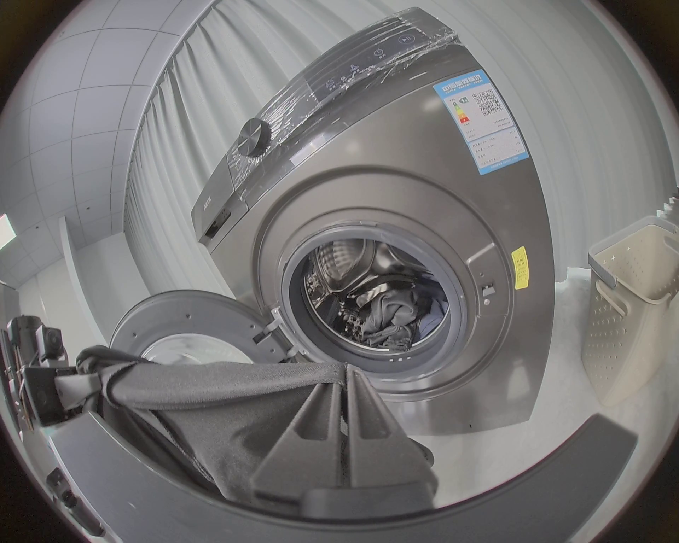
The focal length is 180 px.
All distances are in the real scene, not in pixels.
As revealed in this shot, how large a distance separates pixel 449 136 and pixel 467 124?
26 millimetres

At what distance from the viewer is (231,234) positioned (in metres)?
0.331

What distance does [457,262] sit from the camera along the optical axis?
0.210 m

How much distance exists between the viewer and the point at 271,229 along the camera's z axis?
296mm

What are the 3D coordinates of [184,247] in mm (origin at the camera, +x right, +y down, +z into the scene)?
(-1383, -202, 1326)

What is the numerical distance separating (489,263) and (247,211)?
1.221ft

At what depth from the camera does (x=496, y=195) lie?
15.5 centimetres

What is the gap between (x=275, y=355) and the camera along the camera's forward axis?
1.176ft

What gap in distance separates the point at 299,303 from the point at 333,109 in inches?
13.47

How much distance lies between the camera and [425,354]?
317 millimetres

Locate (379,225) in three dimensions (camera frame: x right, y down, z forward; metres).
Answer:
(0.050, -0.057, 0.225)

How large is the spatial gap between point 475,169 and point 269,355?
1.501 feet

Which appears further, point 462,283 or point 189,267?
point 189,267

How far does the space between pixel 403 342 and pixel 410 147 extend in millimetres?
373

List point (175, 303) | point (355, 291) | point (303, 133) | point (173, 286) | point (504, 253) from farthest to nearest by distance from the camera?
point (173, 286) → point (355, 291) → point (175, 303) → point (303, 133) → point (504, 253)

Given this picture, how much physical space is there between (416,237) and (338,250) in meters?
0.413

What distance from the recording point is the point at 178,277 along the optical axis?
1.601m

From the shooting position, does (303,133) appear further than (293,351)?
No

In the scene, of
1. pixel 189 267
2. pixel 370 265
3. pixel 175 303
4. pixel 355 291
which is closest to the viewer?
pixel 175 303

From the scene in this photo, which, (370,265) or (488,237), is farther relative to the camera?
(370,265)

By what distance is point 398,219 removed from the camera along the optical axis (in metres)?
0.218

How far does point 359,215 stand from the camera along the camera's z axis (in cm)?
23.4

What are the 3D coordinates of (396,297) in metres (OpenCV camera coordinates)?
(0.129, 0.061, 0.412)
